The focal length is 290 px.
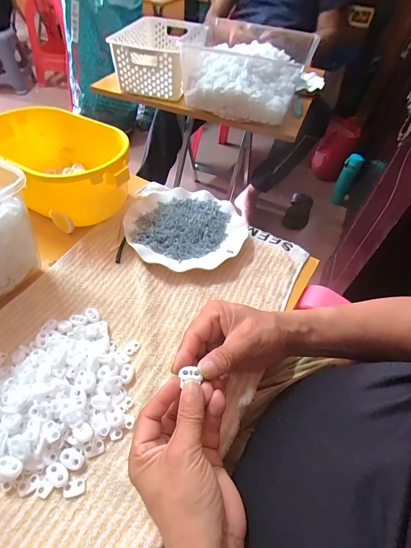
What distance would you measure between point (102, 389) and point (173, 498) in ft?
0.462

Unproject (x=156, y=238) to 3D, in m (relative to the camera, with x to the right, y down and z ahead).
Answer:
(-0.075, -0.052, 0.447)

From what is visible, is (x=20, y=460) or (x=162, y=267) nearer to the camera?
(x=20, y=460)

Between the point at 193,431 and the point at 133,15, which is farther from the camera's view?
the point at 133,15

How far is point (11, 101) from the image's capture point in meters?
2.108

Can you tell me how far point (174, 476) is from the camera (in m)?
0.198

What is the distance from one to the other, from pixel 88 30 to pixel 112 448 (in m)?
1.685

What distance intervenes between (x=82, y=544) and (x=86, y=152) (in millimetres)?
549

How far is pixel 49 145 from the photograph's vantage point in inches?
21.31

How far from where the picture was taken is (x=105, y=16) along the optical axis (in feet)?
4.253

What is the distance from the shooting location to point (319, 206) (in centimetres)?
137.6

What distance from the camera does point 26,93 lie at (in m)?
2.102

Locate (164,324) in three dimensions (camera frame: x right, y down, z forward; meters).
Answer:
(-0.053, 0.066, 0.369)

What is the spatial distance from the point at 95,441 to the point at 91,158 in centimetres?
46.6

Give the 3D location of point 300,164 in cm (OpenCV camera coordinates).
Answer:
(49.4, -56.4, 160.7)

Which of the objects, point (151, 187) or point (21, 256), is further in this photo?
point (151, 187)

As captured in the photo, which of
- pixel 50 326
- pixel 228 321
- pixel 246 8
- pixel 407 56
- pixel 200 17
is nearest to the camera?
pixel 228 321

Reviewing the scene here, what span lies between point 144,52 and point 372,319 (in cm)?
79.5

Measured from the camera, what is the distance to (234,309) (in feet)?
0.977

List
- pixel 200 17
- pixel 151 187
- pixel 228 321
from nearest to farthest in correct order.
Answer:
pixel 228 321 → pixel 151 187 → pixel 200 17

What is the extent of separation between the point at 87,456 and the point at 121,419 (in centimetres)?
4.4

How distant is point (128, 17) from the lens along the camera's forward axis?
4.135 ft

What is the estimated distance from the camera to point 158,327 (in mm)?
365
